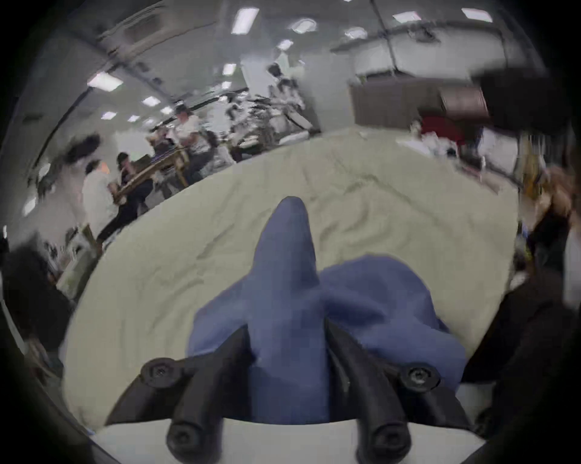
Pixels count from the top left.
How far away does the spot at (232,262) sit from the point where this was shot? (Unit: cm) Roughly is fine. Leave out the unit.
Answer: 26
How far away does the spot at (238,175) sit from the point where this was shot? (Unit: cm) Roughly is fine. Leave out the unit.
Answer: 67
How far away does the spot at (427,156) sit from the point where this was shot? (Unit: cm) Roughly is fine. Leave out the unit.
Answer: 41
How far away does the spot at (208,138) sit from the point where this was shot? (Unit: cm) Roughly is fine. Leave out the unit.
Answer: 191
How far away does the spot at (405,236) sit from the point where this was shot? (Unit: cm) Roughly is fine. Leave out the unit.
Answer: 21
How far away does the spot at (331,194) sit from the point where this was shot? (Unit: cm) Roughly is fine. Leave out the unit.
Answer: 35
